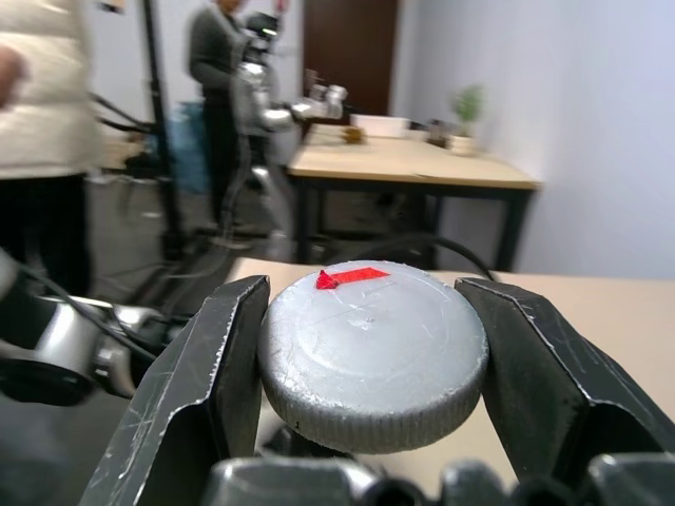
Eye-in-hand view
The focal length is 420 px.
How much distance separates the camera from the lid @ <371, 353>? Give it in inches. Tell me briefly.
Depth: 3.2in.
Between point <316, 469> and point <34, 34>, which is further from where the shot was taken? Tell me briefly.
It would be point <34, 34>.
Which has the larger distance to the camera, point <275, 318> or point <571, 347>? Tell me briefly.
Point <275, 318> is the farther one.
Determine the distance from point <540, 378> to the lid @ <371, 353>. Give it in inches. Tell me briefly.
It's about 1.2in.
Tell me the distance between the camera and point <504, 401>. Give it in inches. Tell me briefly.
It's about 3.1in away.
Checking: how far is point <540, 378> from my camera right now? Give it in inches. Tell me briefly.
Depth: 2.6in.
Give the depth of point <525, 471> relative to the camera. Give it in inches. Tell me briefly.
About 2.8in.
